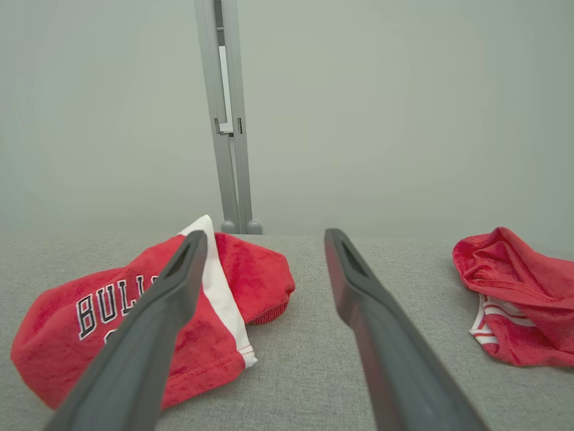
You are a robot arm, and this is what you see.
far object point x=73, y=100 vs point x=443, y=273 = point x=73, y=100
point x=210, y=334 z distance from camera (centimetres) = 22.3
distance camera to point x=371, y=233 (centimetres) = 76.0
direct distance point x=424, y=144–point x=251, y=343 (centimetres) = 57.2
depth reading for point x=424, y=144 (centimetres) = 65.6
